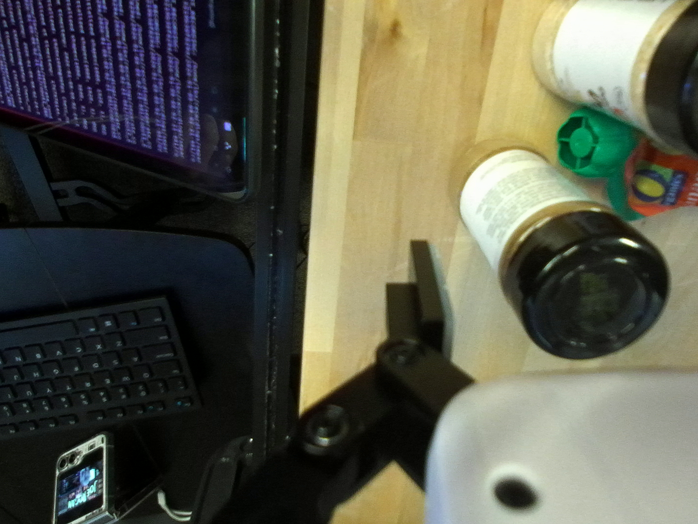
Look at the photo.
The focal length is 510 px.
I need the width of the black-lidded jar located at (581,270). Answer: around 4.2 cm
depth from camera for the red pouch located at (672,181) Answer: around 22.8 cm
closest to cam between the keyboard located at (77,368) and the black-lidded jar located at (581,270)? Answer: the black-lidded jar
